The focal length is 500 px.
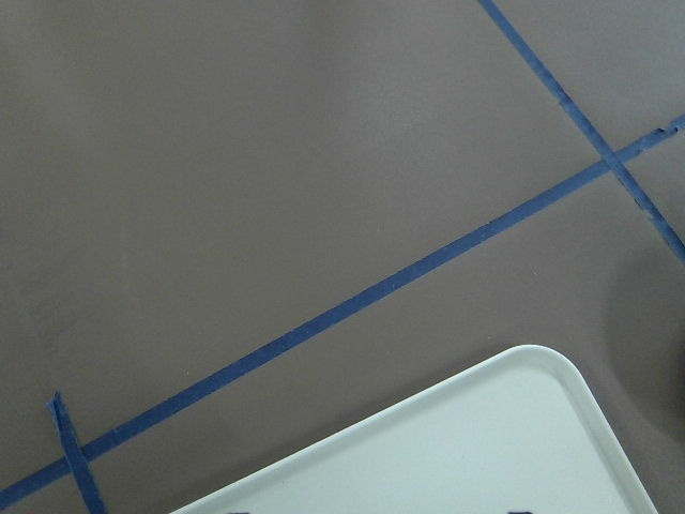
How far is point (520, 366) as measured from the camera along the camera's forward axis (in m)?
0.312

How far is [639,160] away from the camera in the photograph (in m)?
0.356

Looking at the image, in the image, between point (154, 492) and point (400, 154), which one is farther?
point (400, 154)

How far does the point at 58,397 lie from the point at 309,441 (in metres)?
0.156

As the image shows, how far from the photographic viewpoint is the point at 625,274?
333 mm

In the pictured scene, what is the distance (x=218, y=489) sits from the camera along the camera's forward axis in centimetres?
29.1

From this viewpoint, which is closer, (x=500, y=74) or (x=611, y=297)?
(x=611, y=297)

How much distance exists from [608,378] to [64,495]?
336mm

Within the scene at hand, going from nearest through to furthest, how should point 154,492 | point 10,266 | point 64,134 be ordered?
point 154,492, point 10,266, point 64,134

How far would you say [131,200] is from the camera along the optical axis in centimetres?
33.8

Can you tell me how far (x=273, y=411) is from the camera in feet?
0.996

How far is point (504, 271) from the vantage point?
33.2cm

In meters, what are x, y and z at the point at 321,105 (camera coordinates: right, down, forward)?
(-0.016, -0.112, 0.362)

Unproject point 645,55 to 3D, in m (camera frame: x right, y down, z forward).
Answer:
(0.233, -0.157, 0.380)

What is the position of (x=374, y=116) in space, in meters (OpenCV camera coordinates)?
(0.022, -0.104, 0.361)

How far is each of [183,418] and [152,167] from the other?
0.170 meters

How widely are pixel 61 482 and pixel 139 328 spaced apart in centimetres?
9.7

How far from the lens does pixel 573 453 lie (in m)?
0.300

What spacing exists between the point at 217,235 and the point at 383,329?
0.127 meters

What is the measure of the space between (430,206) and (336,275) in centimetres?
8.2

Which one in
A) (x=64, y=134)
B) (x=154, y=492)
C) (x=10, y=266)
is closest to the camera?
(x=154, y=492)

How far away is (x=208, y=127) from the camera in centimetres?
35.5

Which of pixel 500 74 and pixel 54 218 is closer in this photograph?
pixel 54 218
